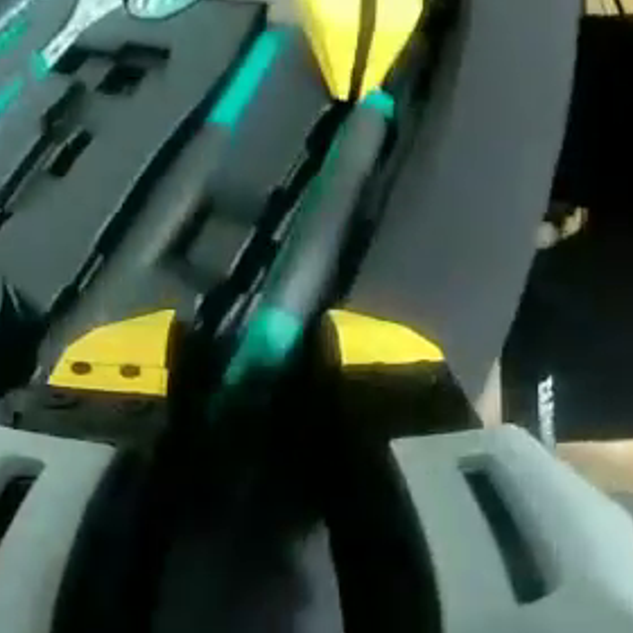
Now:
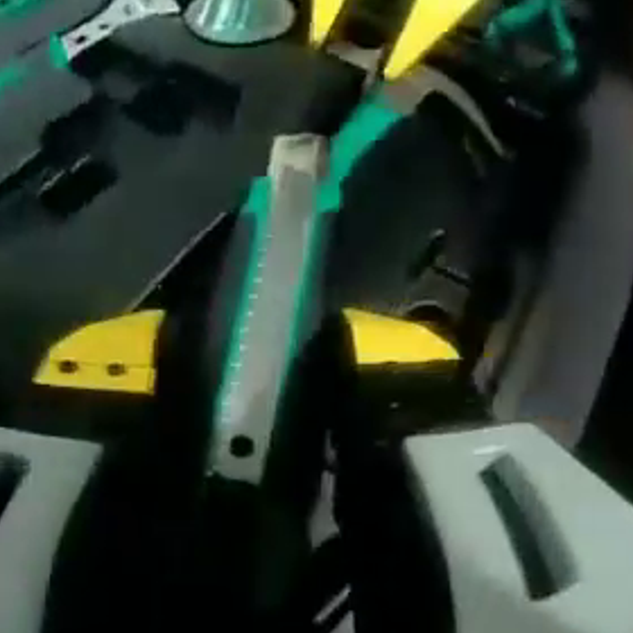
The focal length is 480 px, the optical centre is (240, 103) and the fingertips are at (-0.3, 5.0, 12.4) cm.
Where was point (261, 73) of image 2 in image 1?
[188, 31]
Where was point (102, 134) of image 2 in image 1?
[82, 108]
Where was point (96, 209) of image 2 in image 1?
[82, 160]
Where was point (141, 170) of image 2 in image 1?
[111, 125]
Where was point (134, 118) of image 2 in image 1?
[104, 92]
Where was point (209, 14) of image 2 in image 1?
out of view
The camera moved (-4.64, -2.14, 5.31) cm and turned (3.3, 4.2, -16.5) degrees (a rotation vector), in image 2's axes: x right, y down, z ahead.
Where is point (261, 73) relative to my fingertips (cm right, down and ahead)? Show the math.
Match in image 1: (188, 31)
Lens distortion: small
Corrected for the turn = (188, 31) rotated by (-3.3, -4.2, 16.5) degrees = (172, 41)
Disparity in x = 172 - 261 = -89 px
Pixels from centre = 172 - 240 = -68 px
Depth = (focal length × move right - pixels from centre × move ahead) / disparity = (480 × (-4.64) - (-68) × 5.31) / (-89) = (-2227.2 - (-361.08)) / (-89) = -1866.12 / (-89) = 21.0 cm
Right of the camera = (x - centre x) × depth / focal length = (261 - 240) × 21.0 / 480 = 0.9 cm
Down from the camera = (y - centre y) × depth / focal length = (73 - 103) × 21.0 / 480 = -1.3 cm
From the fingertips = (right, down, depth) - fingertips = (0.9, -1.3, 21.0) - (-0.3, 5.0, 12.4) = (1.2, -6.3, 8.6) cm
Is that point where the fingertips would close? no
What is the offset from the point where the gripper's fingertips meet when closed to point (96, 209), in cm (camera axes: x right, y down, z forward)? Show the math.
Match in image 1: (82, 160)
Lens distortion: small
Corrected for the turn = (82, 160) rotated by (-3.3, -4.2, 16.5) degrees = (27, 136)
Disparity in y = 136 - 209 = -73 px
Pixels from centre = 136 - 103 = 33 px
Depth = (focal length × move down - pixels from centre × move ahead) / disparity = (480 × (-2.14) - 33 × 5.31) / (-73) = (-1027.2 - 175.23) / (-73) = -1202.43 / (-73) = 16.5 cm
Right of the camera ≈ -5.2 cm
Down from the camera ≈ 3.8 cm
From the fingertips = (right, down, depth) - fingertips = (-5.2, 3.8, 16.5) - (-0.3, 5.0, 12.4) = (-4.9, -1.2, 4.1) cm
Is that point where the fingertips would close? no
